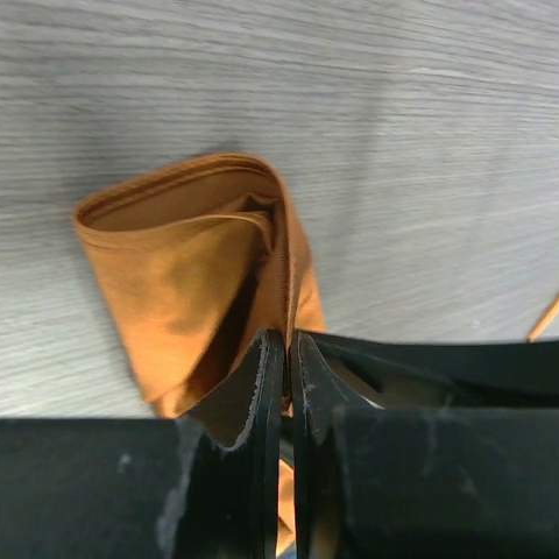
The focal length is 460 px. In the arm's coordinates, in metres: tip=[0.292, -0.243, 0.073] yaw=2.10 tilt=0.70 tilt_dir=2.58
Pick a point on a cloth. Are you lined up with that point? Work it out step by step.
Cloth: at (196, 245)
Going straight down, the gripper lands at: (219, 281)
Offset right in the image: about -0.006 m
Offset up in the image: about 0.017 m
Image right, in the arm's axes = (cos(yaw), sin(yaw)) = (cos(2.10), sin(2.10)) = (-0.505, 0.863)
Image up, in the arm's axes = (-sin(yaw), cos(yaw)) = (-0.863, -0.505)
Move = offset right * image right + offset up * image up = -0.006 * (-0.505, 0.863) + 0.017 * (-0.863, -0.505) = (-0.012, -0.014) m
Target = tip + move = (0.292, -0.243) + (-0.012, -0.014) = (0.280, -0.257) m
Length of the move = sqrt((-0.012)^2 + (-0.014)^2) = 0.018 m
Lined up (within 0.02 m)? 0.018 < 0.02, so yes
